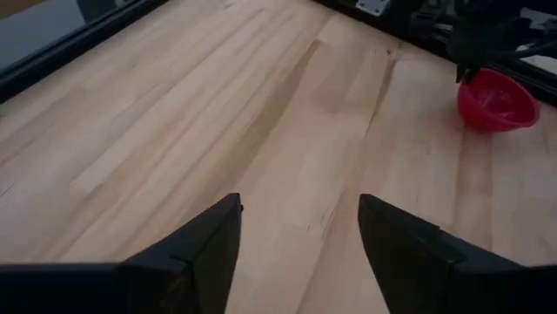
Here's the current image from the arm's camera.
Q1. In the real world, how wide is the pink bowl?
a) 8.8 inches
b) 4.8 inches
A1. b

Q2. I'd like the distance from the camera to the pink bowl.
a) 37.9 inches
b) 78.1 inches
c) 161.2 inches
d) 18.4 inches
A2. d

